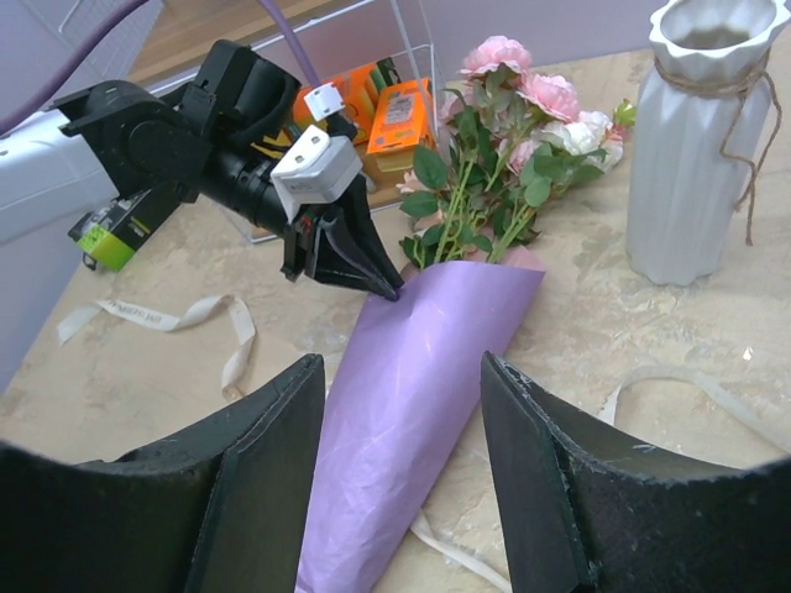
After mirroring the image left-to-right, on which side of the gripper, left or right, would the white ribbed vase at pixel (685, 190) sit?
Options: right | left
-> left
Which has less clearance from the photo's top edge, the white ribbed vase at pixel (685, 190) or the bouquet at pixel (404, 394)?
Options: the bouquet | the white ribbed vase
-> the white ribbed vase
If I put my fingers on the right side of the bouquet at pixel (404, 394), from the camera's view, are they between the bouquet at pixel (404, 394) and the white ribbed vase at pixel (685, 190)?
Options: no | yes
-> yes
